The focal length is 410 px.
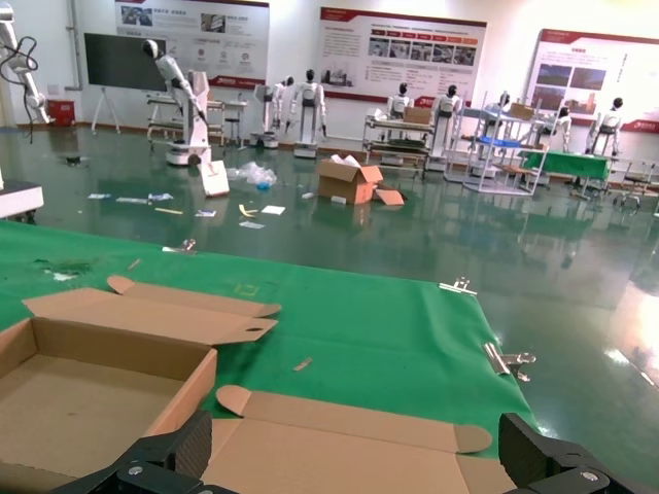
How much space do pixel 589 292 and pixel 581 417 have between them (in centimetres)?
153.9

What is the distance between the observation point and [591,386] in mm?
1877

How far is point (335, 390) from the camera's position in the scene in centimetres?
51.1

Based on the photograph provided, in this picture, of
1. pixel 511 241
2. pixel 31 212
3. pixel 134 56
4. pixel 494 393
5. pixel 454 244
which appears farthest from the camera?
pixel 134 56

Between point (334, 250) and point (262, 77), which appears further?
point (262, 77)

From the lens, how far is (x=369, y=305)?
75.1 cm

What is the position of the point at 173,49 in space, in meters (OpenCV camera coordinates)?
(-2.577, -3.259, 6.517)

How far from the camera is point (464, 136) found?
6.40 meters

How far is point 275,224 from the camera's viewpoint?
3.64 meters

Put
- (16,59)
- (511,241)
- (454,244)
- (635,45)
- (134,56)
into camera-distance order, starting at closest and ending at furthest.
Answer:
(16,59) → (454,244) → (511,241) → (635,45) → (134,56)

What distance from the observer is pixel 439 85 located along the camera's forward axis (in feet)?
20.68

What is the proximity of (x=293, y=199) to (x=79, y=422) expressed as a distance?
4210 mm

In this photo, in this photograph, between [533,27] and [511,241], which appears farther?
[533,27]

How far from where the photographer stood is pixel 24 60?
260.9 centimetres

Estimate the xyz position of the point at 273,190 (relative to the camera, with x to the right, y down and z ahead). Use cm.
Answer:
(-69.5, -70.2, 482.2)

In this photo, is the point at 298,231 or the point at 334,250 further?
the point at 298,231

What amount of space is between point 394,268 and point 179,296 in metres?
2.42

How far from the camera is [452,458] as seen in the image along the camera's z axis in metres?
0.42

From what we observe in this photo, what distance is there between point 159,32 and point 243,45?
55.48 inches

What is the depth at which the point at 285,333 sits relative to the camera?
62.5 centimetres

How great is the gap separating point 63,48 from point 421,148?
19.681ft

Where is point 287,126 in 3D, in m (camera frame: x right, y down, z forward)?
(-0.724, -2.044, 6.662)

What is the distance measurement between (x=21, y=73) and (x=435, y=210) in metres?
3.89
